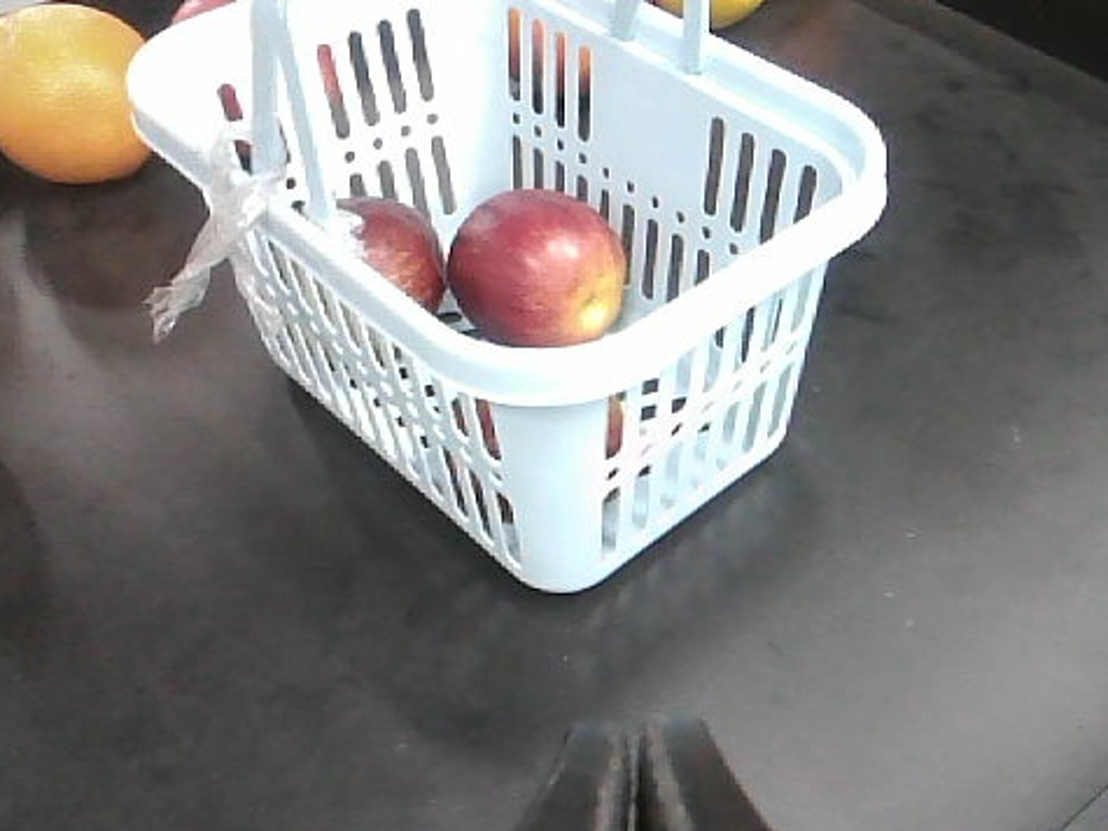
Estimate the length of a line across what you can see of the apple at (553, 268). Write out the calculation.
Real span ~ 8.1 cm
Edge pixels: (449, 268), (626, 268)
Span in pixels = 626 - 449 = 177 px
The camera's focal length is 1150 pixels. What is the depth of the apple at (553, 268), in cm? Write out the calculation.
Distance from the camera = focal length * real span / span in pixels = 1150 * 8.1 / 177 = 52.6 cm
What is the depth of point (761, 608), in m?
0.47
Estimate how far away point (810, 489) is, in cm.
50.8
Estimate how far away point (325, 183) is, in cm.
38.1
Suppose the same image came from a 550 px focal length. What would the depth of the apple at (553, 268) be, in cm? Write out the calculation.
Distance from the camera = focal length * real span / span in pixels = 550 * 8.1 / 177 = 25.2 cm
